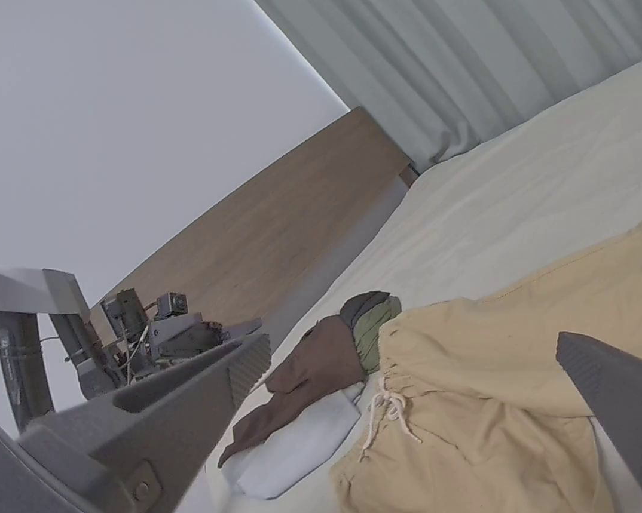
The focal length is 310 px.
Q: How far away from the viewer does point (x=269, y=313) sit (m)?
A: 1.107 m.
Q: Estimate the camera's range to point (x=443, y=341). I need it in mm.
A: 451 mm.
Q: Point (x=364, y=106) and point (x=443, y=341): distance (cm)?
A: 123.4 cm.
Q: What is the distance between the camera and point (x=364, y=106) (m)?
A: 1.354 m.
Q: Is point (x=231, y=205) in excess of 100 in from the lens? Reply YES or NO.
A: NO.
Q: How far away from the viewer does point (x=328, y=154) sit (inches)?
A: 51.6 in.
